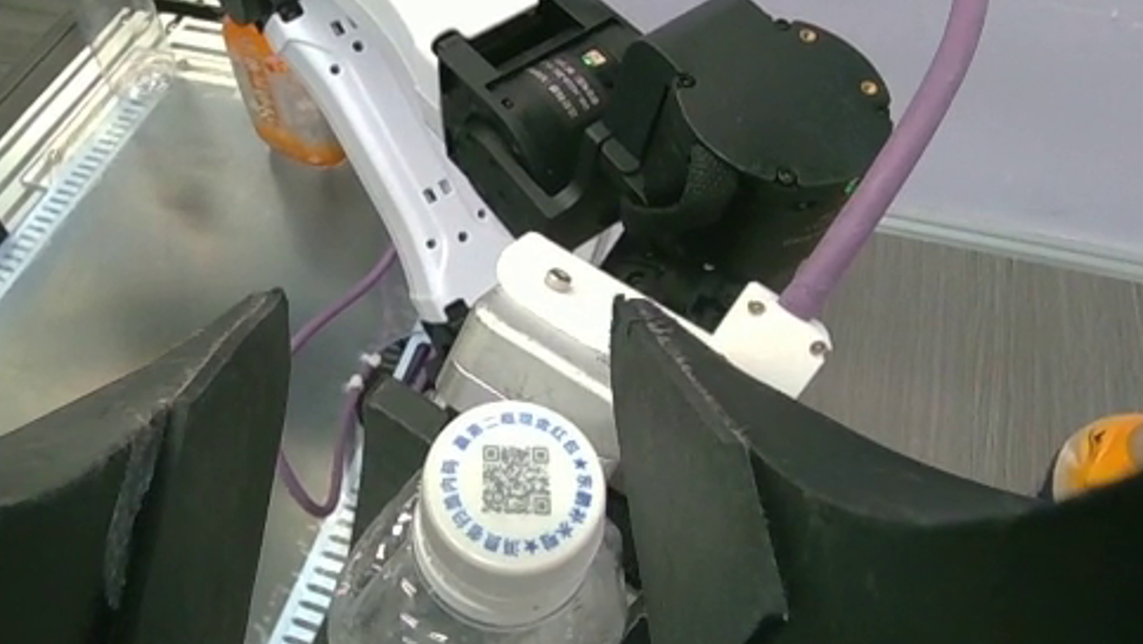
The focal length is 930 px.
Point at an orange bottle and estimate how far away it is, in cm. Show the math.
Pixel: (287, 119)
Edge pixels: (224, 21), (316, 164)
Span in the image = √((316 - 224)² + (164 - 21)²) = 170 px
True span ≈ 14.4 cm
Distance from the camera = focal length × true span / span in the image = 930 × 14.4 / 170 = 78.8 cm
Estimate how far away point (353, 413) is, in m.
0.649
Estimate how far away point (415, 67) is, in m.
0.358
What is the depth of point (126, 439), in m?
0.084
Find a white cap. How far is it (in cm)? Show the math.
Pixel: (509, 533)
Edge pixels: (509, 403), (509, 626)
Span in the image = 626 - 403 = 223 px
True span ≈ 3.4 cm
Distance from the camera = focal length × true span / span in the image = 930 × 3.4 / 223 = 14.2 cm
